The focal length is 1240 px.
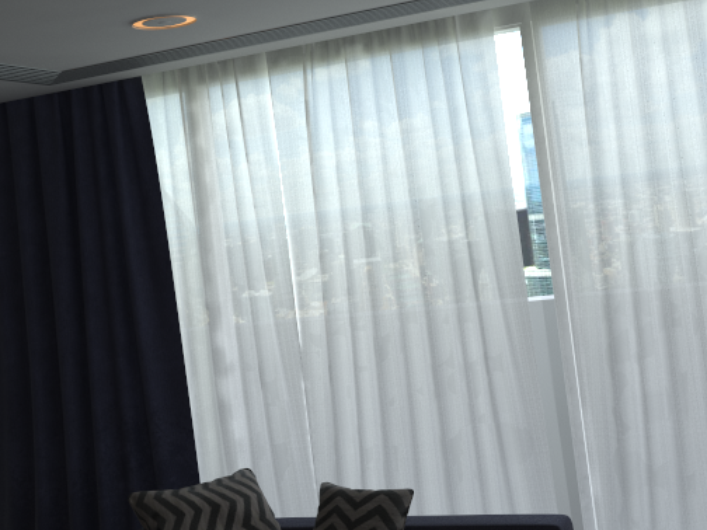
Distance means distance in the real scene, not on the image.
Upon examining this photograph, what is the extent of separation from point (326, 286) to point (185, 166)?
38.5 inches

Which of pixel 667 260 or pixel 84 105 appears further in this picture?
pixel 84 105

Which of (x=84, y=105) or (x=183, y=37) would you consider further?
(x=84, y=105)

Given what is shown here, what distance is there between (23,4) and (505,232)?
233 centimetres

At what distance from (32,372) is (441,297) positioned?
7.13ft

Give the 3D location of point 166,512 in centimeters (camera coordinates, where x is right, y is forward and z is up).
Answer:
(-73, 491, -96)

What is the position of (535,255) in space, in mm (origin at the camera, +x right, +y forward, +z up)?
(794, 5474, 43)

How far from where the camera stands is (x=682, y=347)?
201 inches

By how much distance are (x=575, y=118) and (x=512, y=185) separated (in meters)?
0.40

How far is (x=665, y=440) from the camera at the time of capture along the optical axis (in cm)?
519

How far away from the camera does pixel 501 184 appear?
5389mm

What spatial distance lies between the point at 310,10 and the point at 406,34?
32.9 inches

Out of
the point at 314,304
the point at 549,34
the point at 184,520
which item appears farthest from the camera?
the point at 314,304

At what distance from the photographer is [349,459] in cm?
576

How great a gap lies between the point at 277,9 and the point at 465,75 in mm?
1065

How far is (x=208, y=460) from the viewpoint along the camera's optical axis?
6059 mm

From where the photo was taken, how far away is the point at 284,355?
5.85m

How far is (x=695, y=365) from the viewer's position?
5112mm

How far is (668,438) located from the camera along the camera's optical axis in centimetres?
518

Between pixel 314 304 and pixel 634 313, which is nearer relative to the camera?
pixel 634 313

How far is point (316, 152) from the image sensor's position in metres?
5.66

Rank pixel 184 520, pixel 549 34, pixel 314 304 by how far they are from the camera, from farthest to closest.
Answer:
1. pixel 314 304
2. pixel 549 34
3. pixel 184 520

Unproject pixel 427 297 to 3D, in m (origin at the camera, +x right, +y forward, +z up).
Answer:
(0.32, 5.52, -0.14)
